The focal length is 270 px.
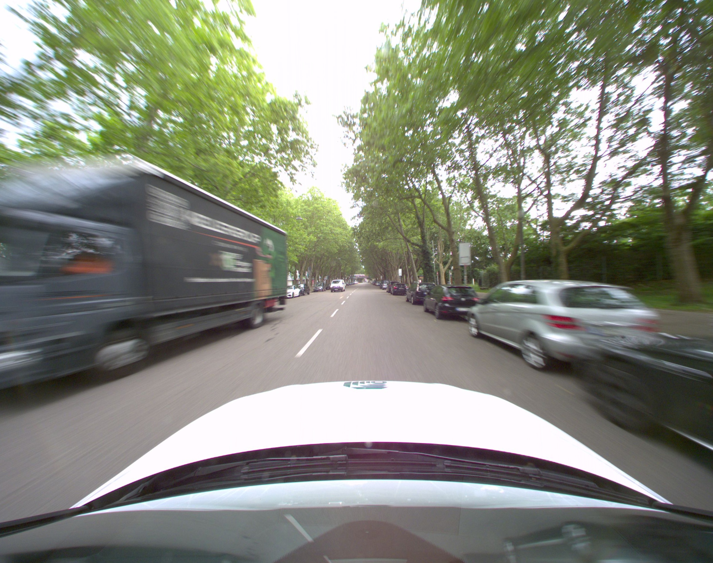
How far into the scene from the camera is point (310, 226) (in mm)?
47178

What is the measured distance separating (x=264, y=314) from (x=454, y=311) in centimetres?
730

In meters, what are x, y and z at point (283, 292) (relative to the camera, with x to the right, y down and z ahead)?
(-3.38, 0.53, 11.59)

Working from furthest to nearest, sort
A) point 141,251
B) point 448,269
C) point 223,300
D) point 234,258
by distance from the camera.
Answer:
point 448,269 → point 234,258 → point 223,300 → point 141,251

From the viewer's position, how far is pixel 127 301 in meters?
4.62

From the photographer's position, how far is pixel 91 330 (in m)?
4.11

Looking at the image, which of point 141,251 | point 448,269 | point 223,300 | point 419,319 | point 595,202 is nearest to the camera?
point 141,251

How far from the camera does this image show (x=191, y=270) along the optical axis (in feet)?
19.6

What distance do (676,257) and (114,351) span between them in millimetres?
25621

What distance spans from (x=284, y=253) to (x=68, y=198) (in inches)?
293

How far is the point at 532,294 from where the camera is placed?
5.14m

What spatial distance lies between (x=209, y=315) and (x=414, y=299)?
13.4m

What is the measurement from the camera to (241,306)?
8.51 meters

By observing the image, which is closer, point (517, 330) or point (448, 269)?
point (517, 330)

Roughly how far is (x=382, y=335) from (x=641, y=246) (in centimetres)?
2038

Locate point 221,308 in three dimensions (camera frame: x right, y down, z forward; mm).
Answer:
(-4061, 824, 7731)

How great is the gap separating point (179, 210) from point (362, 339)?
5.07m

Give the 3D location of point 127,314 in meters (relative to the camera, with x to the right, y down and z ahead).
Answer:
(-4.05, 0.60, 4.61)

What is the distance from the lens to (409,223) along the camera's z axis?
115 ft

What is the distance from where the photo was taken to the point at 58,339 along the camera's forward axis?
369 cm

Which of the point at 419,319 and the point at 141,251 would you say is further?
the point at 419,319

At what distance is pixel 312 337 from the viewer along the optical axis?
723cm

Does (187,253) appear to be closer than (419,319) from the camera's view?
Yes
